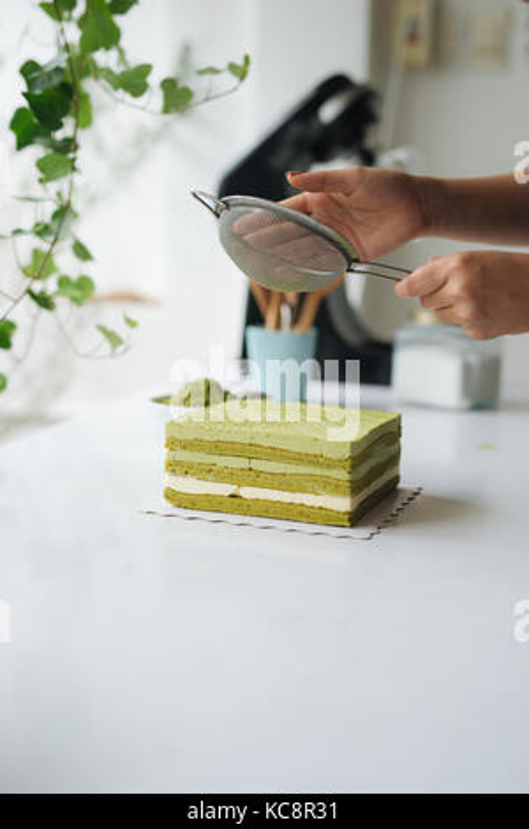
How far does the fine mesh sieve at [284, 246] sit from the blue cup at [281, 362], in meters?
0.40
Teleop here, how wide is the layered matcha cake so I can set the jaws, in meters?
0.09
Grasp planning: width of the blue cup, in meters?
0.08
